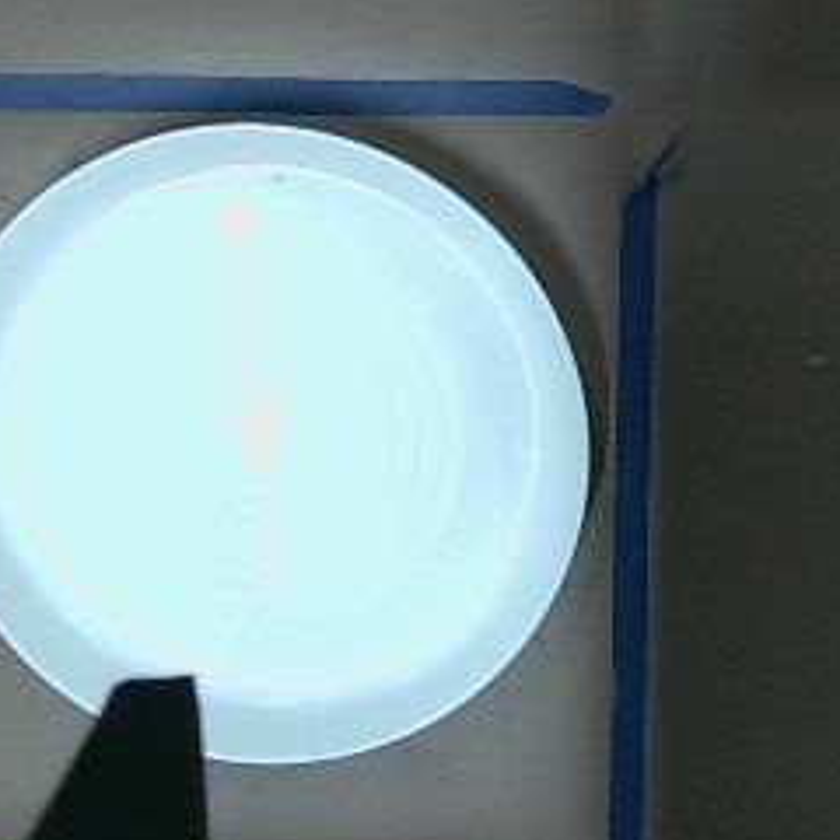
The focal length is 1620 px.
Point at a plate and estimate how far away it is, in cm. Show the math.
Pixel: (264, 435)
Opposite edges: (260, 127), (260, 761)
Apparent size = 761 - 127 = 634 px
Physical size ≈ 18.4 cm
Distance = focal length × physical size / apparent size = 1620 × 18.4 / 634 = 47.0 cm
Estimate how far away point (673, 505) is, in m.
0.462
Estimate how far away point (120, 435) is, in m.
0.460
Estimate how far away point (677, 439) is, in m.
0.459
